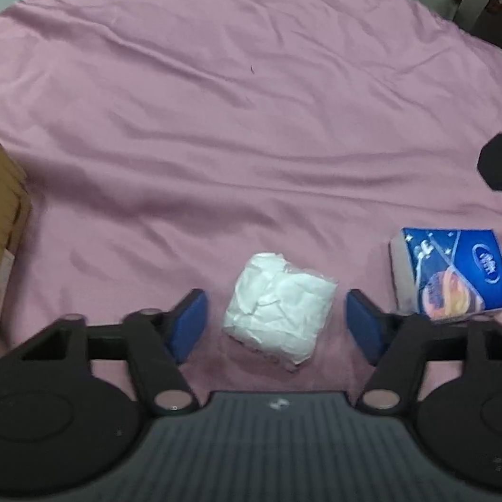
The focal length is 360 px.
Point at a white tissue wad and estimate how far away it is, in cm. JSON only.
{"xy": [279, 318], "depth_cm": 13.0}
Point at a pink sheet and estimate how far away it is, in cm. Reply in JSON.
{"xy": [258, 109], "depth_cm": 23.8}
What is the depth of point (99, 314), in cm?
15.4
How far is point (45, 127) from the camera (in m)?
0.21
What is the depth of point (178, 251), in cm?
17.5
